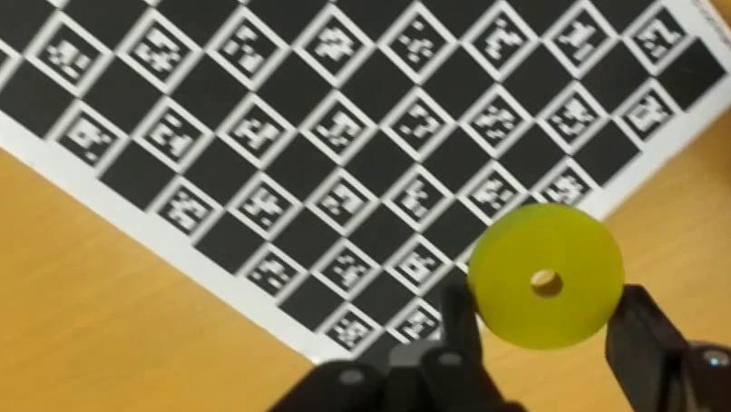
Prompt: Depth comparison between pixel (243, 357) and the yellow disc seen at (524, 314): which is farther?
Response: pixel (243, 357)

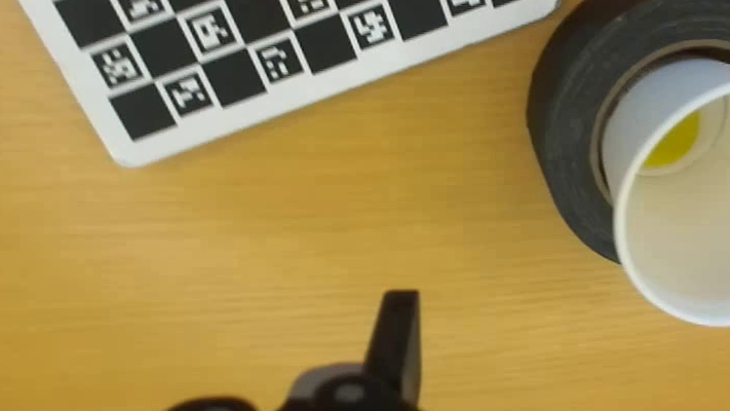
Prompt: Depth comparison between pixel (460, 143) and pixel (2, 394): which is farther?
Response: pixel (2, 394)

